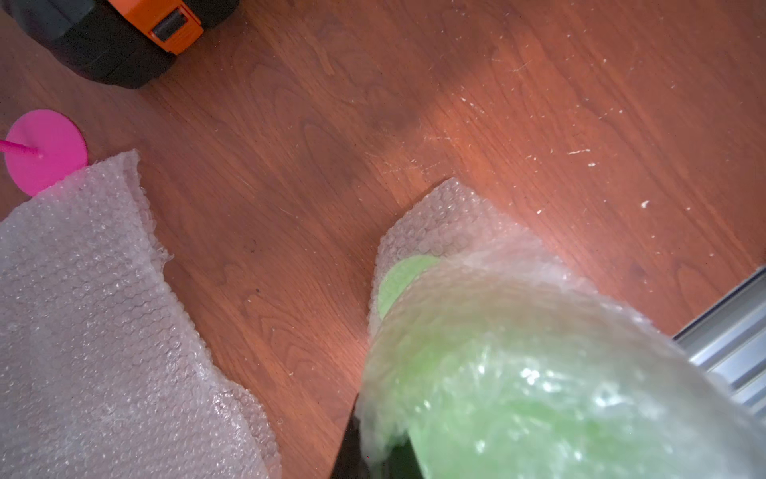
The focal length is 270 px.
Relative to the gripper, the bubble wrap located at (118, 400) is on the left.
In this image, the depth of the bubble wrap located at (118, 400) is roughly 249 mm.
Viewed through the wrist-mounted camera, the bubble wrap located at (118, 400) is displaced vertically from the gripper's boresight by 145 mm down.
